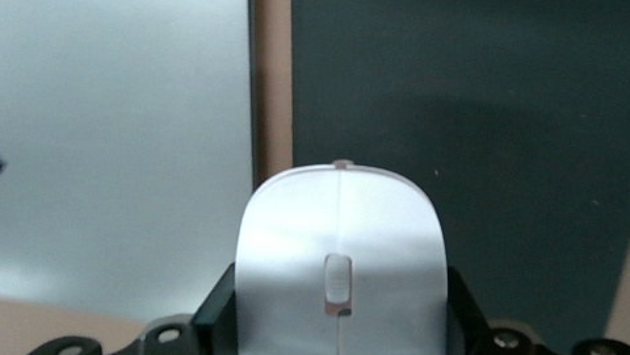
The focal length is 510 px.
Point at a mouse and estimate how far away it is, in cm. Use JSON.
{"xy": [340, 271], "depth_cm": 12.5}
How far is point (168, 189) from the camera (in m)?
0.252
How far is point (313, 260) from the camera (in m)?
0.126
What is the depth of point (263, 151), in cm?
24.7
